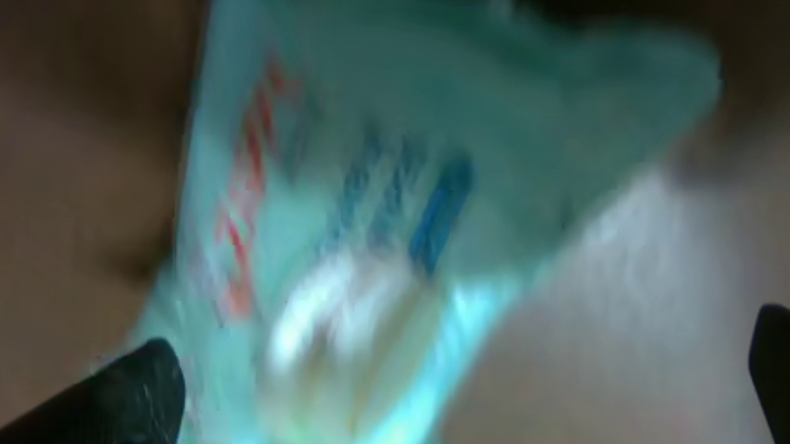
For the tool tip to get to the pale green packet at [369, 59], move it 0.6 inches left, 1.8 inches up and 1.2 inches forward.
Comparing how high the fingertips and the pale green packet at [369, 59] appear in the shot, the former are lower.
